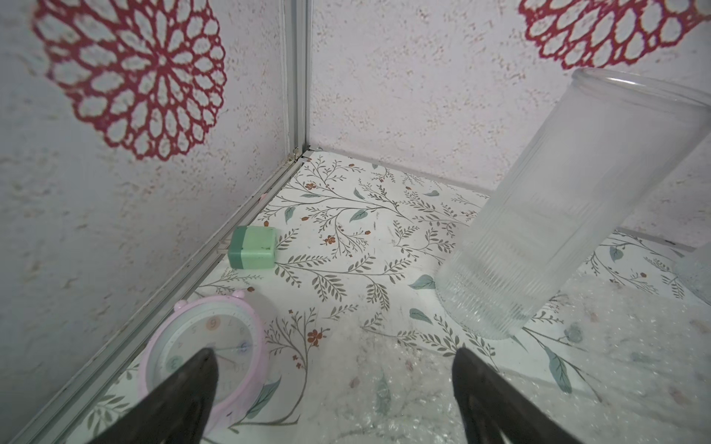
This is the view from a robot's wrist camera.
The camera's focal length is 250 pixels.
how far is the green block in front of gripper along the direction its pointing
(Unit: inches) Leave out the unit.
6

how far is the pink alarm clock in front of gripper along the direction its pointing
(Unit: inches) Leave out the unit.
3

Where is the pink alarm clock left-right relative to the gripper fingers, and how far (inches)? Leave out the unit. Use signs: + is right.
-4

